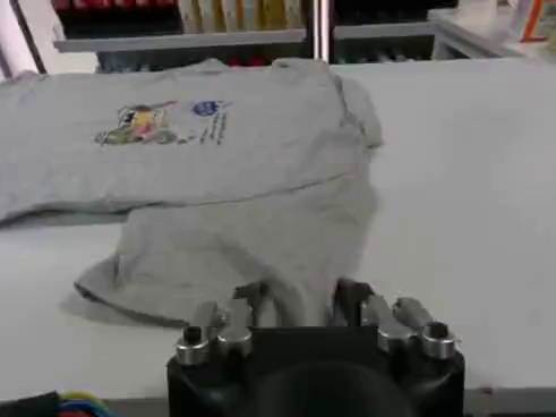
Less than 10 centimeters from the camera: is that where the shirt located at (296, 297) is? no
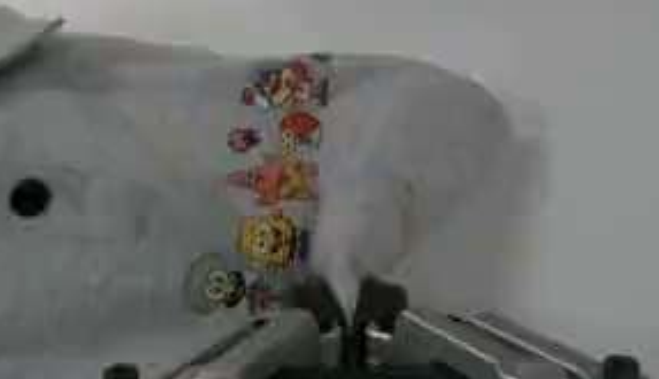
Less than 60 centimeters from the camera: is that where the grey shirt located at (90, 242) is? yes
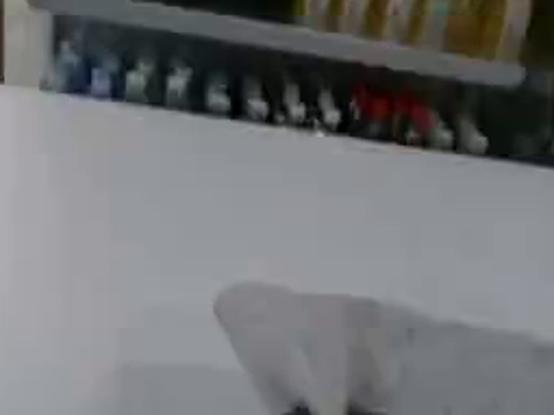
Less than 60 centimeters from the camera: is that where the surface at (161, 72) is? no
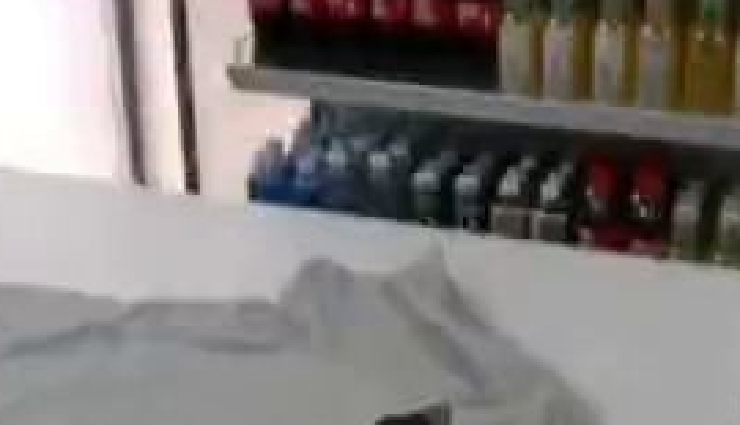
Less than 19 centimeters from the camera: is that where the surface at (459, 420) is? no
